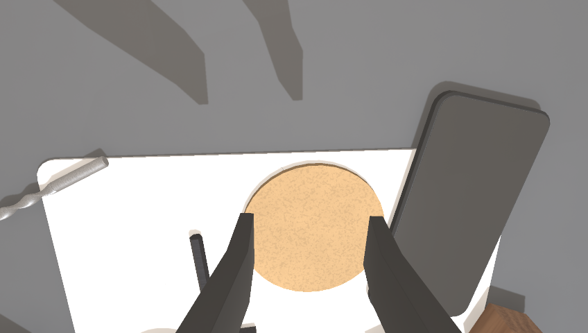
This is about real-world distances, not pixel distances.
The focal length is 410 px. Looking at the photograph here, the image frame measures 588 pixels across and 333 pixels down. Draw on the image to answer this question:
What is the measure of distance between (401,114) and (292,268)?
0.383 feet

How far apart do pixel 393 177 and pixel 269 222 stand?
0.080m

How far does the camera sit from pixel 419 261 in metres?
0.263

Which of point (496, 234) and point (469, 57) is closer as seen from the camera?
point (469, 57)

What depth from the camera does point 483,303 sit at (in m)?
0.292

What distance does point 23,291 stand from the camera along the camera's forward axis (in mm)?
253

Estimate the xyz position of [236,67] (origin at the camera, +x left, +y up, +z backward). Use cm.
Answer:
(3.1, 5.2, -21.6)

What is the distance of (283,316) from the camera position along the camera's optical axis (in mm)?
279

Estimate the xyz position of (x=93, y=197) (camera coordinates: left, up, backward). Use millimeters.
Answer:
(115, -18, -233)

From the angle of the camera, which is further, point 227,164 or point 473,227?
point 473,227

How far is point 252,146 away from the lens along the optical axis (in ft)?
0.766

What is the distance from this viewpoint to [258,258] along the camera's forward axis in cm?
25.5

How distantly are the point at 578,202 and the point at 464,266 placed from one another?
0.288 feet

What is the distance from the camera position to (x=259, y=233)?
248 millimetres

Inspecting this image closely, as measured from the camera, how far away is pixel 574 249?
0.934 feet

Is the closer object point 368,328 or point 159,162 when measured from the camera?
point 159,162

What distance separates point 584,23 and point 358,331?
0.779 ft
